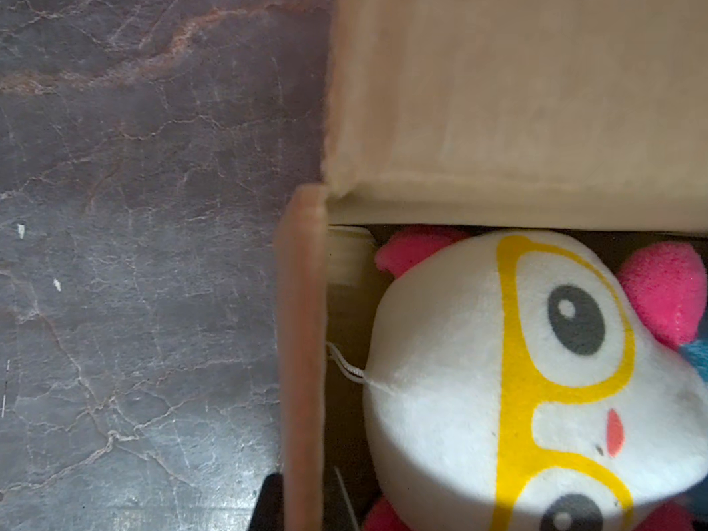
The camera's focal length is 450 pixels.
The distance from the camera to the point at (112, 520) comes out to 20.9 centimeters.
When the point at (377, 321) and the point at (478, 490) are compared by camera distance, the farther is the point at (377, 321).
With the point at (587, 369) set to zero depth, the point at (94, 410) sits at 5.4 centimeters.
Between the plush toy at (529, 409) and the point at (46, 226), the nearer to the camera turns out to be the plush toy at (529, 409).
